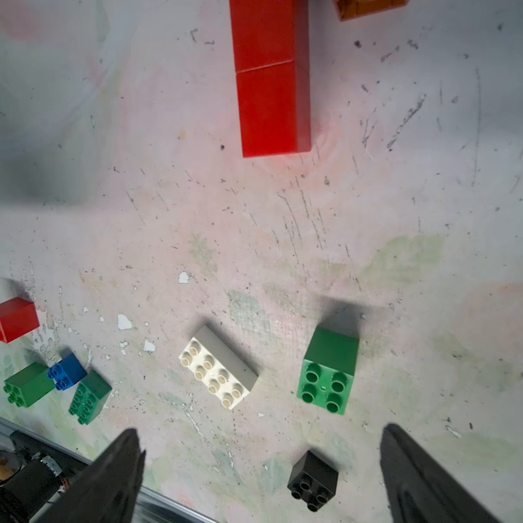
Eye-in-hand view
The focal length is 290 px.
Input: If the image were flipped only top to bottom, which side of the small blue square brick located at column 68, row 371 would the tall red block located at column 268, row 22 be on, right or left?
Output: right
Input: If this photo were rotated 180 degrees, which would then sit nearer the bottom edge, the small blue square brick located at column 68, row 371 or the tall red block located at column 268, row 22?
Output: the tall red block
Input: Suppose I flip the picture like a mirror. Where does the small blue square brick located at column 68, row 371 land relative to the tall red block located at column 268, row 22: right or left?
Output: right
